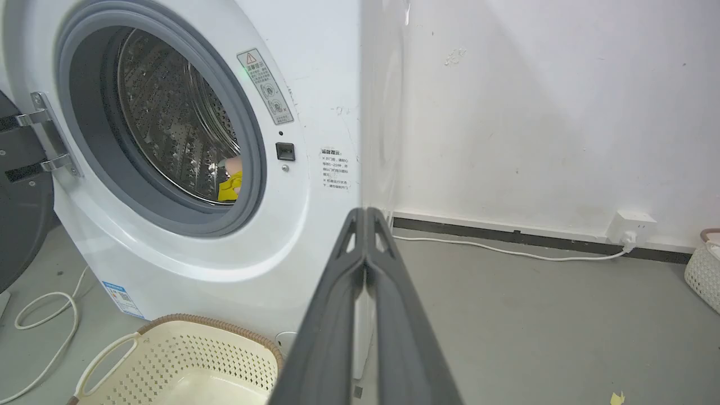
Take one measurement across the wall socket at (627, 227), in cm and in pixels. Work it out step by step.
True span: about 12.3 cm
Opposite edges: (609, 225), (655, 230)
Span in the image = sqrt((655 - 609)^2 + (230 - 225)^2) = 46 px
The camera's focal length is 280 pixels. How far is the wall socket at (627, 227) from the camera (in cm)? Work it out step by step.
Distance = focal length * true span / span in the image = 280 * 12.3 / 46 = 74.9 cm
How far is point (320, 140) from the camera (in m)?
0.295
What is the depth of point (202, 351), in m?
0.542
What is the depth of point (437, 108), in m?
0.753
